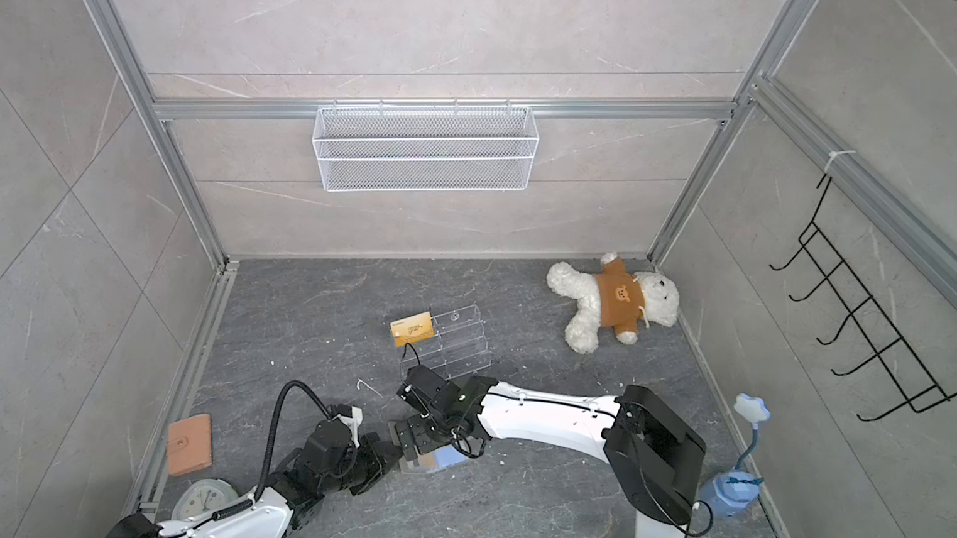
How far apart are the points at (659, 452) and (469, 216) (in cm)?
78.3
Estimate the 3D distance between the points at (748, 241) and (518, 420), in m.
0.719
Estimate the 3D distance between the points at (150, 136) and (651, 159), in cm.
109.8
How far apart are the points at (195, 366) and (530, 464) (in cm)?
76.2
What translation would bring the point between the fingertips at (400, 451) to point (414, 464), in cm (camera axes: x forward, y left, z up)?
-0.5, -2.6, -2.3
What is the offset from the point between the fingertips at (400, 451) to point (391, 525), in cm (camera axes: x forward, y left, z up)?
-3.9, 1.5, -11.8
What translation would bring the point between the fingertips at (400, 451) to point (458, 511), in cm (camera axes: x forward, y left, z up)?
-2.3, -10.6, -10.1
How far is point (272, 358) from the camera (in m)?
1.033
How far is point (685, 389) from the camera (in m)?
0.991
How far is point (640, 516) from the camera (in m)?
0.562
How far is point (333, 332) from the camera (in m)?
1.081
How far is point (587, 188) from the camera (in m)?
1.111
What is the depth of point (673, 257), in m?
1.244
